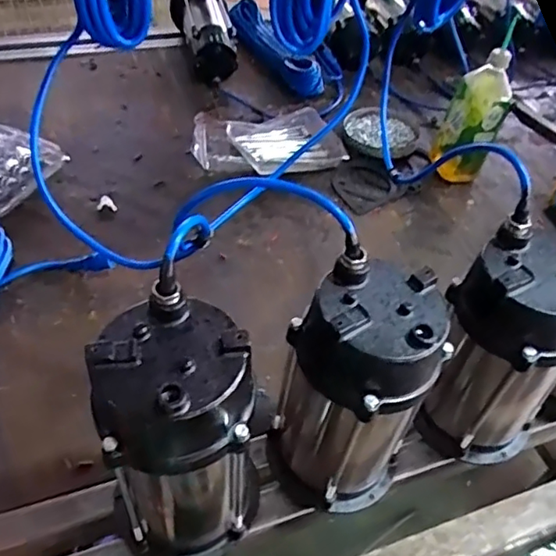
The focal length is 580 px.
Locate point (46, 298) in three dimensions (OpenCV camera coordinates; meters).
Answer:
(-0.306, 0.027, 0.761)

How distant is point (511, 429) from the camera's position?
0.63 metres

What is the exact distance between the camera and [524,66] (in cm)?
129.8

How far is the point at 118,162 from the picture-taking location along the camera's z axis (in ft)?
3.14

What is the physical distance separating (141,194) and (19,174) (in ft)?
0.60

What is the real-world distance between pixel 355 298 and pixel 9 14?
8.291 feet

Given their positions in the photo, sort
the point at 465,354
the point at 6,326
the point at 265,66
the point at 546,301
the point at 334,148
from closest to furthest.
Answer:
the point at 546,301
the point at 465,354
the point at 6,326
the point at 334,148
the point at 265,66

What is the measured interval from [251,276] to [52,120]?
1.488 feet

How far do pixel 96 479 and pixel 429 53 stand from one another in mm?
1050

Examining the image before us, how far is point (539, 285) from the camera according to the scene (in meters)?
0.49

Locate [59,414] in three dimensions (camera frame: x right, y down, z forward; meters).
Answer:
(-0.245, 0.153, 0.647)

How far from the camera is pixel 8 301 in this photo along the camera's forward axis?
0.75 meters

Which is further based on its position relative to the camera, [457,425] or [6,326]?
[6,326]

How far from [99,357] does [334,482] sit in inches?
11.16

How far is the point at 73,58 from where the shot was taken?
41.64 inches

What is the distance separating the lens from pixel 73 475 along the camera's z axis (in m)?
0.60

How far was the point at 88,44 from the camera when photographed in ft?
3.65

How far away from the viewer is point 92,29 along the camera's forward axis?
552 millimetres

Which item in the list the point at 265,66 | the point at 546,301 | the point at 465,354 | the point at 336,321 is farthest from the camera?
the point at 265,66

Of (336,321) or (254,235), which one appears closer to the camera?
(336,321)

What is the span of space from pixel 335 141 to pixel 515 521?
0.64 metres

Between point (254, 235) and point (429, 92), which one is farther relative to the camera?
point (429, 92)

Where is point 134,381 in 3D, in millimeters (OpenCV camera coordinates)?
(-100, 72, 403)
